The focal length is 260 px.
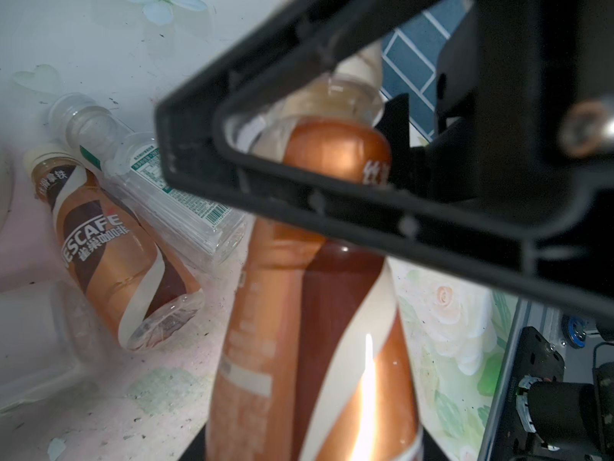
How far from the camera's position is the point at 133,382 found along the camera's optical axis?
0.614 feet

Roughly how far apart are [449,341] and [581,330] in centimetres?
25.4

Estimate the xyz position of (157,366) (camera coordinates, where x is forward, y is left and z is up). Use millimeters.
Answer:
(196, 117, -100)

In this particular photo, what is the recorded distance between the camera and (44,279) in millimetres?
195

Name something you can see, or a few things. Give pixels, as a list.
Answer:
- brown-labelled bottle (309, 319)

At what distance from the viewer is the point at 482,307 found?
0.351m

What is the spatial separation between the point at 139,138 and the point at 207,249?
0.323 ft

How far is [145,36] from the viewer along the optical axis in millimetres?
324

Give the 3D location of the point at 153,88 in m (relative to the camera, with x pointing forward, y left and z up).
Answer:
(0.298, 0.168, 0.144)

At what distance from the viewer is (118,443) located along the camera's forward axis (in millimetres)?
171

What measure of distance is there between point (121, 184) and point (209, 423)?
182mm

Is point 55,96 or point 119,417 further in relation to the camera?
point 55,96

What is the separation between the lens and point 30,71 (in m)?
0.258

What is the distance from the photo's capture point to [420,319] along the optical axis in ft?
1.000

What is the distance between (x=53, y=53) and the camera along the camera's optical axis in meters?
0.273

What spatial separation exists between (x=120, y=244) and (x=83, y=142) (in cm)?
9.8

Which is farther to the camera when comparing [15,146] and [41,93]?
[41,93]
